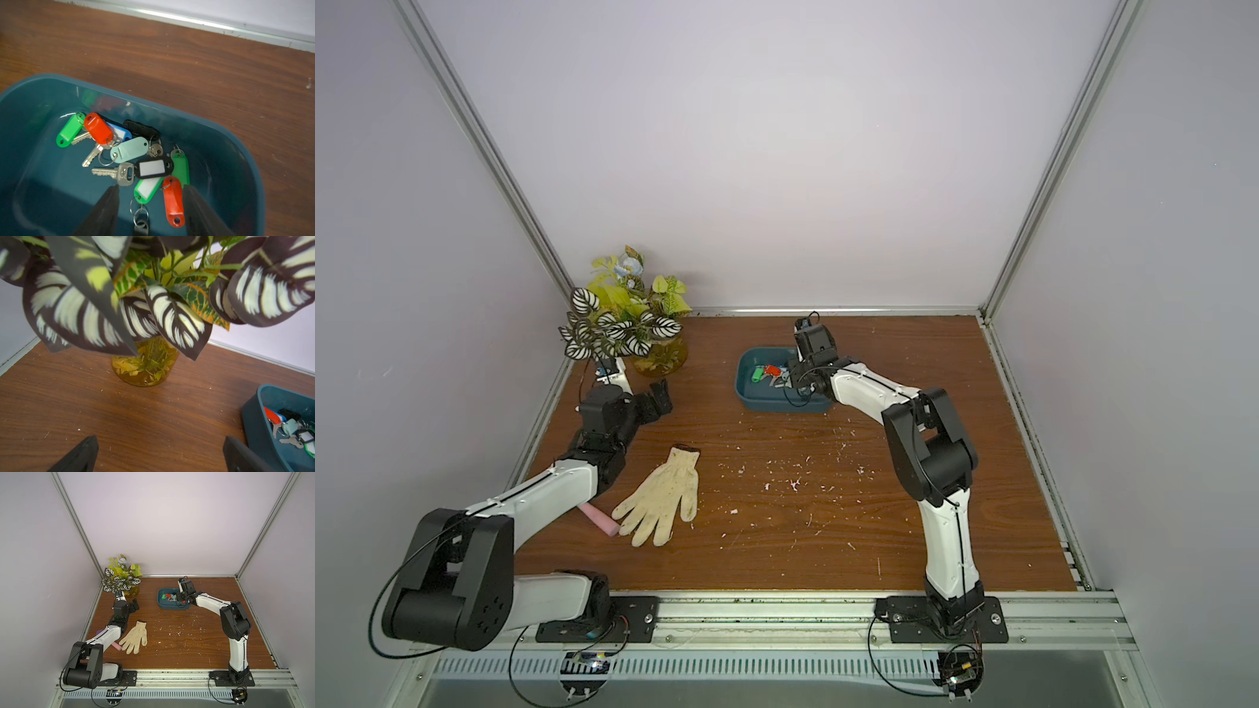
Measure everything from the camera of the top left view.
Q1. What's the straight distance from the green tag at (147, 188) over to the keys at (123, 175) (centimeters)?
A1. They're about 3.4 cm apart.

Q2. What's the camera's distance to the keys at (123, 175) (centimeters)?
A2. It's about 16.9 cm away.

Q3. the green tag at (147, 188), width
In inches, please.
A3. That'd be about 0.9 in.

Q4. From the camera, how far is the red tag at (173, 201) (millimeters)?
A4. Approximately 153 mm.

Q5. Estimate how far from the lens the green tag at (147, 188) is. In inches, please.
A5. It's 6.3 in away.

